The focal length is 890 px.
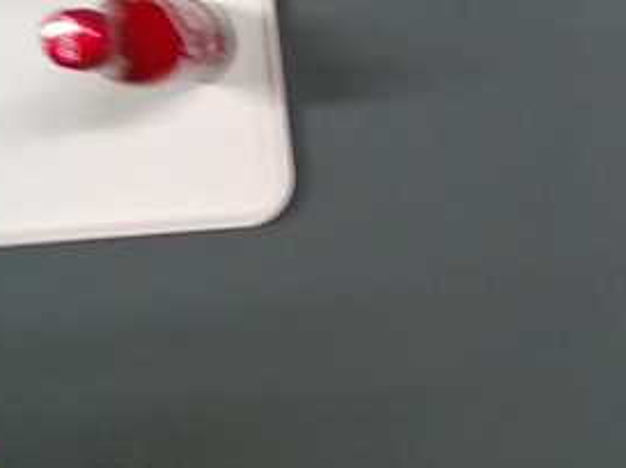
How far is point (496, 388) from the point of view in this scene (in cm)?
60.9

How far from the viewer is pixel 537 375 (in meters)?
0.602

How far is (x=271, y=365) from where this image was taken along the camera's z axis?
2.069 feet

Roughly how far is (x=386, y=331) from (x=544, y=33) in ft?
0.747

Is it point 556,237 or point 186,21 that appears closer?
point 186,21

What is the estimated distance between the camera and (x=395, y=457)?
63.1 cm

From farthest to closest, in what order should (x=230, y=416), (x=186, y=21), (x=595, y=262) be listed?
(x=230, y=416) → (x=595, y=262) → (x=186, y=21)

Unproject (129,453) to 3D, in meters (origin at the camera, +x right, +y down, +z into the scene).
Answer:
(-0.126, 0.154, 0.661)

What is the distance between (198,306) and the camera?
2.067 feet

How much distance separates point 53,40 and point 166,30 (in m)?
0.068

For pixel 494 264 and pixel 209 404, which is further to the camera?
pixel 209 404

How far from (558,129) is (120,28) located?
0.929 feet

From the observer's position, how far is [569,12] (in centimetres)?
54.8

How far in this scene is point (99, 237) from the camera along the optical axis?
629mm

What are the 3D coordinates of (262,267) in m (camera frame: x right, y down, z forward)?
(-0.032, 0.022, 0.617)

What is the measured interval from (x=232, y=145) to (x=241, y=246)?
2.72 inches

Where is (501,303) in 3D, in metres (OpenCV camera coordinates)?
(0.129, 0.048, 0.596)

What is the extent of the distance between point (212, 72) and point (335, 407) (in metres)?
0.244

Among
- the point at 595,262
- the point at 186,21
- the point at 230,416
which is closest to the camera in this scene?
the point at 186,21

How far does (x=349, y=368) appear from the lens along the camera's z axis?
0.622 metres

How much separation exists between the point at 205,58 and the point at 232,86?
0.066 meters

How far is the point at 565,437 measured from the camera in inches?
23.94
